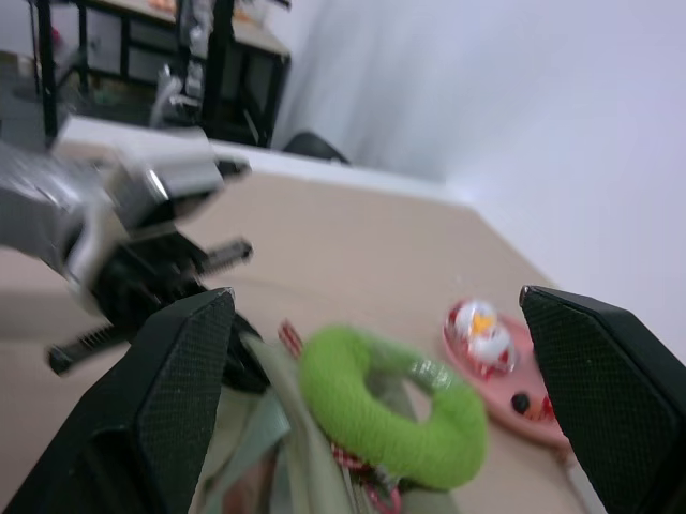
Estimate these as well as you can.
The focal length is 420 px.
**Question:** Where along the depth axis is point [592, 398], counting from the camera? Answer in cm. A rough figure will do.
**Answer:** approx. 8 cm

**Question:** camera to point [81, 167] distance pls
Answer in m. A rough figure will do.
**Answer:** approx. 0.25 m

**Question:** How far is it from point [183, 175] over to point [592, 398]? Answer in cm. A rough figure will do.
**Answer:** approx. 18 cm

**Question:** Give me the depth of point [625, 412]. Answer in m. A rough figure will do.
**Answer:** approx. 0.07 m

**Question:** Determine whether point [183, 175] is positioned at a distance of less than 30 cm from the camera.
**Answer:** yep

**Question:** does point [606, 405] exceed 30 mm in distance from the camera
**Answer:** yep

